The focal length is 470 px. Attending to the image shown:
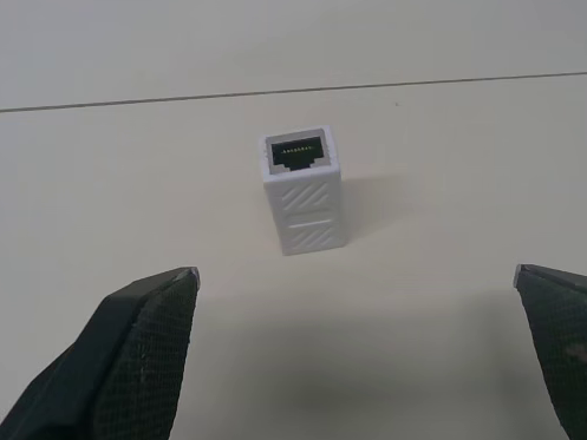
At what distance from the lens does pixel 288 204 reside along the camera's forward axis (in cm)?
12.9

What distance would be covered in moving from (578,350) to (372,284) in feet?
0.218

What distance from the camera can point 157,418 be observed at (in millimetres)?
76

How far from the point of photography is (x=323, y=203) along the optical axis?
13.0cm

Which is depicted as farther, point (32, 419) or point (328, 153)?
point (328, 153)

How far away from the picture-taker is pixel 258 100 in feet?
0.650

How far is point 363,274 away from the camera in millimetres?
137

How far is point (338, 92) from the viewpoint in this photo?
19.5cm

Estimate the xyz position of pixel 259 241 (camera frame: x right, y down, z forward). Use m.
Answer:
(-0.011, 0.007, 0.151)

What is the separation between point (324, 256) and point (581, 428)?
0.276 ft

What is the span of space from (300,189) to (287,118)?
0.071 m

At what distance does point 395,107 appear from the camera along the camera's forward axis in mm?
183

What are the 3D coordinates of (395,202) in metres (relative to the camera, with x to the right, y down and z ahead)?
(0.033, -0.006, 0.151)

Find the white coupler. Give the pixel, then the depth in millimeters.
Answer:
(300, 190), 125 millimeters

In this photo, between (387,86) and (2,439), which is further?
(387,86)

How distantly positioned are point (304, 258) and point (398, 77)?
0.322 feet

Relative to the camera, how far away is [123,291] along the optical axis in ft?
0.261

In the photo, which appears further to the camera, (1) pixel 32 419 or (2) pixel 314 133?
(2) pixel 314 133
